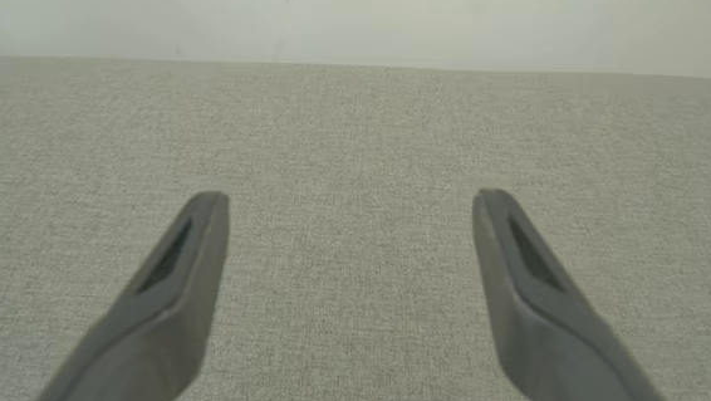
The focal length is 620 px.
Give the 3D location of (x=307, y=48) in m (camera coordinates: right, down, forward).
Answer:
(-0.048, -0.149, 0.595)

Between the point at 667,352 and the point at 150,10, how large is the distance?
0.520 meters

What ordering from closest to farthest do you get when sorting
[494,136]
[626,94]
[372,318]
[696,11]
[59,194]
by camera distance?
[372,318]
[59,194]
[494,136]
[626,94]
[696,11]

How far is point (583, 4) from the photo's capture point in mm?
550

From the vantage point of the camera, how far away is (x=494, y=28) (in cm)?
57.1

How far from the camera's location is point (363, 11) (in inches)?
22.35

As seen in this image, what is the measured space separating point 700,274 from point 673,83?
0.705ft

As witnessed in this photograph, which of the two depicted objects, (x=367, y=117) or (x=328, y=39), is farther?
(x=328, y=39)

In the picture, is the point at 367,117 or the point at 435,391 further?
the point at 367,117

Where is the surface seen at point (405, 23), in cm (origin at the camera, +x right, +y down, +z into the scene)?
(4.7, -16.9, 57.3)

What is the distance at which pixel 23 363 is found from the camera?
24.1cm

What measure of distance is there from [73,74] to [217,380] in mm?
283

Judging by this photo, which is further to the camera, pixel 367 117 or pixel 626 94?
pixel 626 94

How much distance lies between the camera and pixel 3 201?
306 mm

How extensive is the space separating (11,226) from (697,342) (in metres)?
0.309

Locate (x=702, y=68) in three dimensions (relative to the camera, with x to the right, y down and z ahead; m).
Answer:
(0.339, -0.128, 0.582)

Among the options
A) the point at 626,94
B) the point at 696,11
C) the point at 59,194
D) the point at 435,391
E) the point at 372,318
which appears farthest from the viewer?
the point at 696,11

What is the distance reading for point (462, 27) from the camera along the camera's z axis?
57.2 cm

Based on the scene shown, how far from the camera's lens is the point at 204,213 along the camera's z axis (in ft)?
0.324

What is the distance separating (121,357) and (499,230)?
0.056 m

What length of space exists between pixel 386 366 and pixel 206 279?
0.542 feet

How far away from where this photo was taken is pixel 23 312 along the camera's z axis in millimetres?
258

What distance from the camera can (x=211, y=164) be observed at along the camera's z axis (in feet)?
1.095
